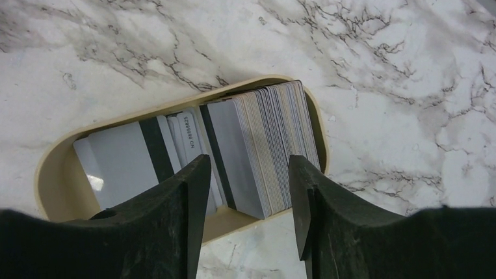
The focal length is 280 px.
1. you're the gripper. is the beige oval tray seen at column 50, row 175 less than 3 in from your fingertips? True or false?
False
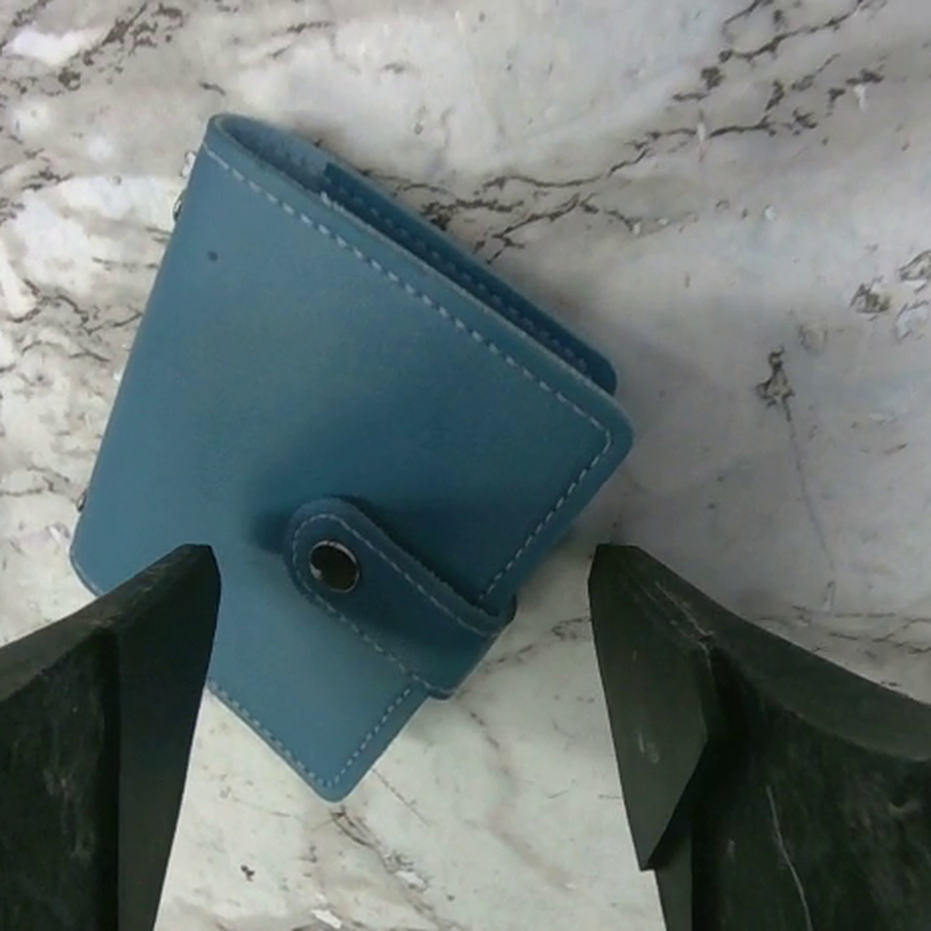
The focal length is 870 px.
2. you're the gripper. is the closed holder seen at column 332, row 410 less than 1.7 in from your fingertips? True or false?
True
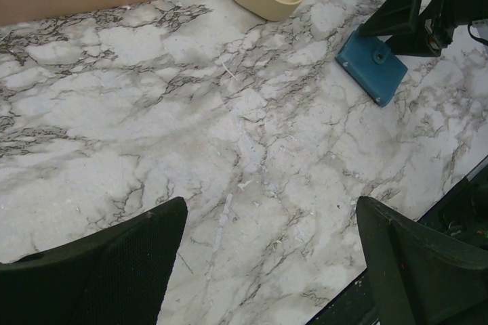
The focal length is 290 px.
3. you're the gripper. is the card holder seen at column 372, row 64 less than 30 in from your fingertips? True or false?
True
